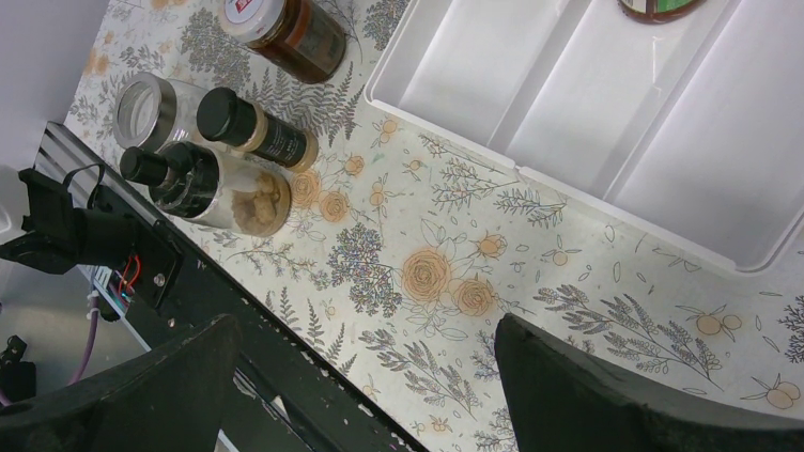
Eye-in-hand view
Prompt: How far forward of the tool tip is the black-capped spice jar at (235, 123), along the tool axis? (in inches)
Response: 8.3 inches.

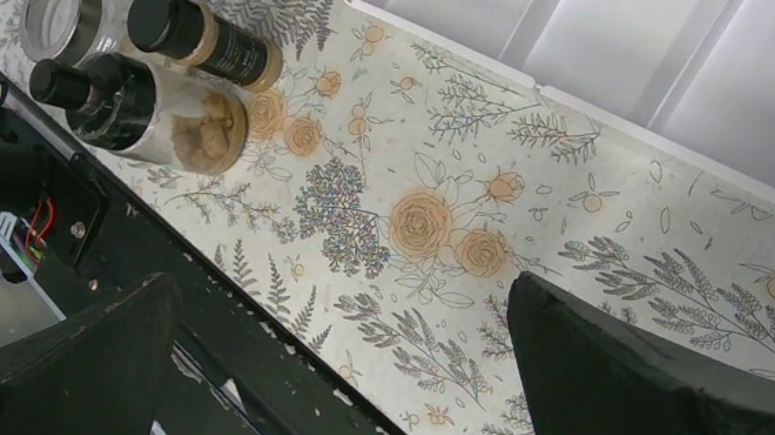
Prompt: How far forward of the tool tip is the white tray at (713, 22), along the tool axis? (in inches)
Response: 5.9 inches.

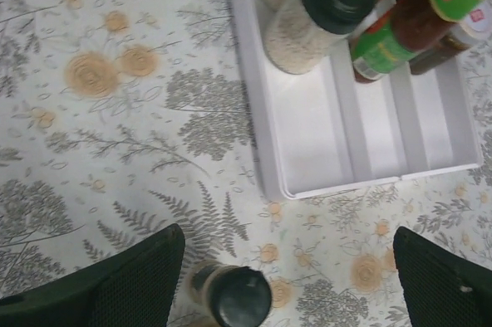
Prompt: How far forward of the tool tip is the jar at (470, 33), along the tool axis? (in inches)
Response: 10.7 inches.

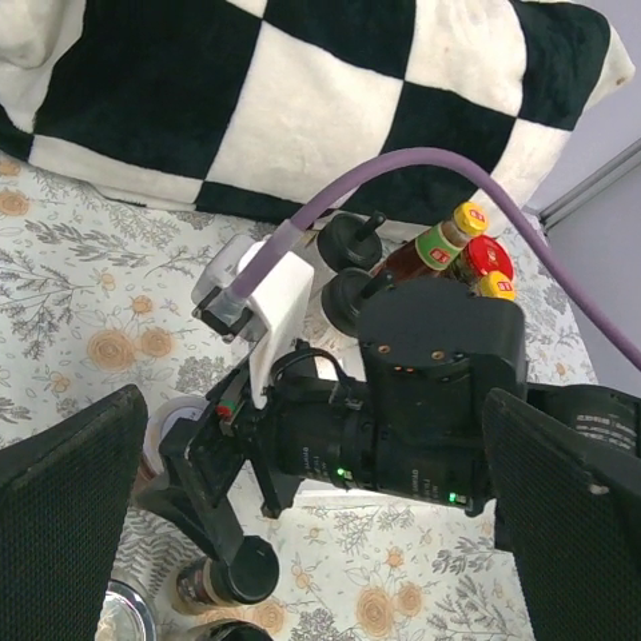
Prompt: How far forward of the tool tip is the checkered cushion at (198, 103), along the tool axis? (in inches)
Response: 14.7 inches.

